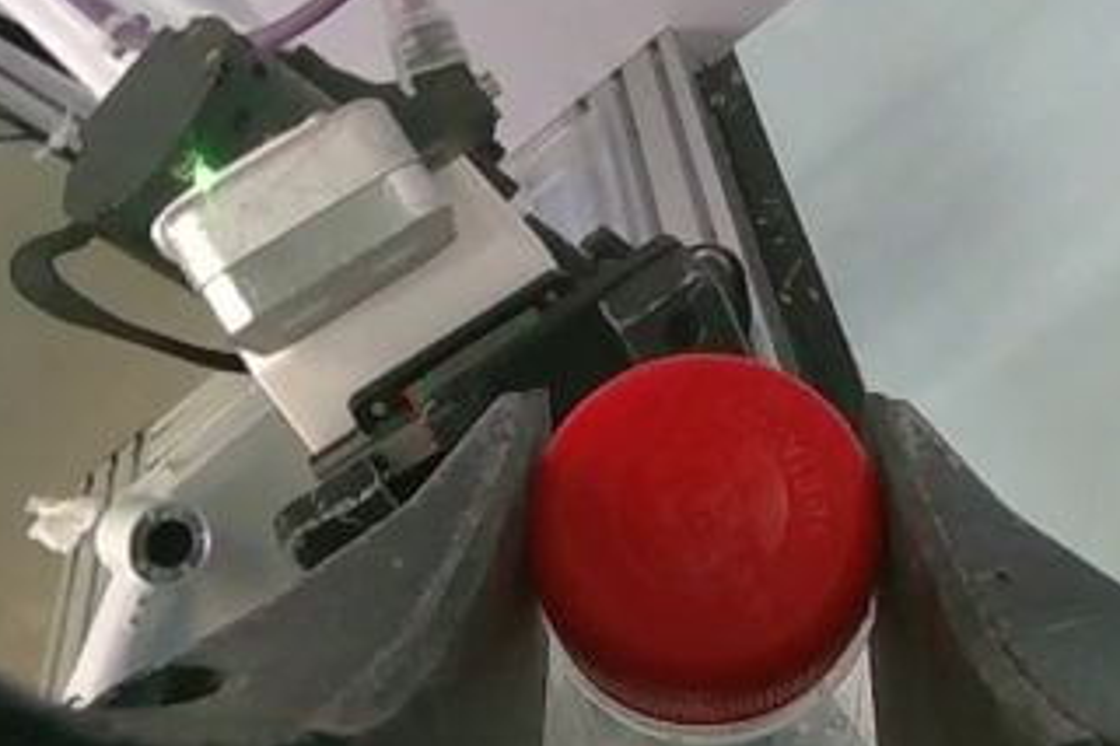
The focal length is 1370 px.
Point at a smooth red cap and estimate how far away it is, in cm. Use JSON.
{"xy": [705, 502], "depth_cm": 12.0}
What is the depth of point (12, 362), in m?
0.985
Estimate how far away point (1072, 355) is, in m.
0.534
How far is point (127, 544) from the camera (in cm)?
84.4
